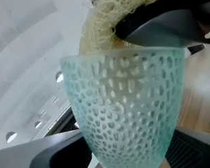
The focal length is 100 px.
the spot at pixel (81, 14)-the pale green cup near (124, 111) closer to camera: the pale green cup near (124, 111)
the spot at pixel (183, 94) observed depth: 0.32m
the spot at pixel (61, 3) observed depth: 2.32m
